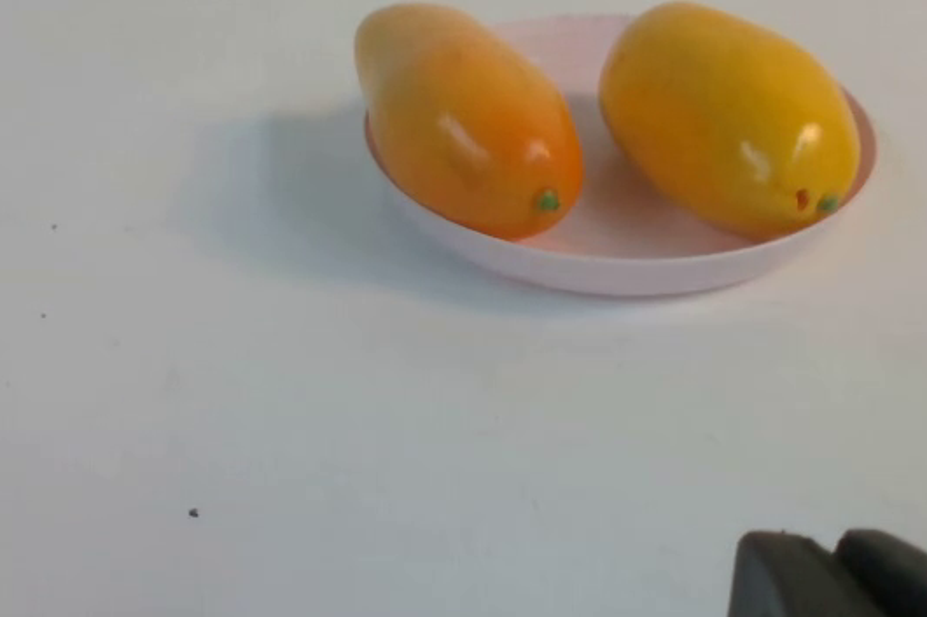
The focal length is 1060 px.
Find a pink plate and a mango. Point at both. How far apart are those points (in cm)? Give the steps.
Pink plate: at (625, 242), depth ≈ 36.8 cm
Mango: at (735, 121), depth ≈ 33.7 cm
Offset across the image ≈ 4.3 cm
Depth offset = 36.8 − 33.7 = 3.1 cm
Distance = √(offset across the image² + depth offset²) = √(4.3² + 3.1²) = 5.3 cm
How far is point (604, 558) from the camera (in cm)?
27.0
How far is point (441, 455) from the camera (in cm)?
29.8
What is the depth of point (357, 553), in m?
0.27
